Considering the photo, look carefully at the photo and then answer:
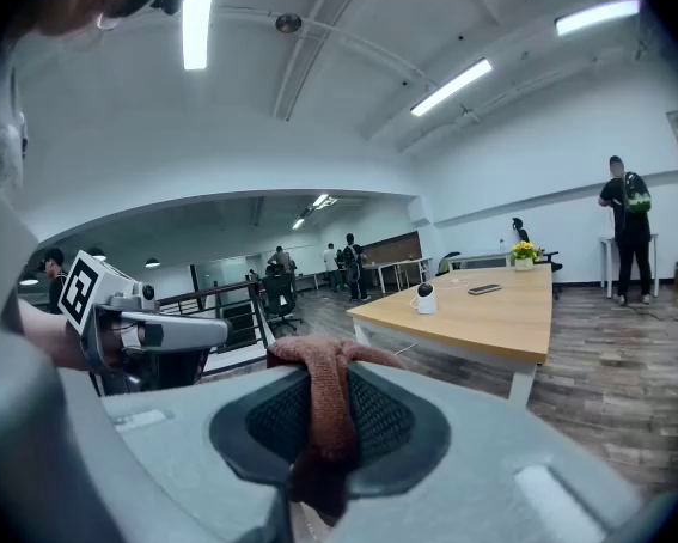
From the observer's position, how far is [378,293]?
4526 millimetres

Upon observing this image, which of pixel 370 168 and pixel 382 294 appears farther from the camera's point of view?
pixel 382 294

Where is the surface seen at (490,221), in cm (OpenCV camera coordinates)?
(271.7, -88.6, 262.2)

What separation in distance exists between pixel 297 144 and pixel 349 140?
1025 millimetres

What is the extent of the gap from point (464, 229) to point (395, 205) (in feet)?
6.14

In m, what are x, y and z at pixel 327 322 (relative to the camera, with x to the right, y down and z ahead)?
(-0.209, 0.895, 3.097)

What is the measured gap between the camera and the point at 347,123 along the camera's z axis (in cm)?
270.8

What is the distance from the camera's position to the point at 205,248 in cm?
458.2

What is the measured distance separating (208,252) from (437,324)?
232.08 inches

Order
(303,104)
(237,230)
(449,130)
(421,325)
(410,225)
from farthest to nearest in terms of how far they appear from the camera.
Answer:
1. (237,230)
2. (410,225)
3. (449,130)
4. (303,104)
5. (421,325)

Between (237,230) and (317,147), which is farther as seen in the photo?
(237,230)

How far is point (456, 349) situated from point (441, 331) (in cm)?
6.8

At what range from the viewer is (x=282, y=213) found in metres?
5.55

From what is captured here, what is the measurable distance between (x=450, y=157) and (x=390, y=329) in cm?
384.9

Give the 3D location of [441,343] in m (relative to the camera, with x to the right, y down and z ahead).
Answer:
(0.300, 0.211, 0.467)

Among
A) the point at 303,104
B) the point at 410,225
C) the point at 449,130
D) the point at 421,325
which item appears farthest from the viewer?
the point at 410,225

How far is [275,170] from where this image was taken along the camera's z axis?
7.206 feet

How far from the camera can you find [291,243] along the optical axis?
5.67 meters

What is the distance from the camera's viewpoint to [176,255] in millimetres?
4204

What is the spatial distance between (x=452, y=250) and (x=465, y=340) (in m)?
3.73

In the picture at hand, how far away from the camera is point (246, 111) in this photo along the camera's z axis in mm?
1946

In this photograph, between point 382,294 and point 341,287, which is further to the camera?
point 341,287

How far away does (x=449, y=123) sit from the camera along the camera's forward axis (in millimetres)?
2356
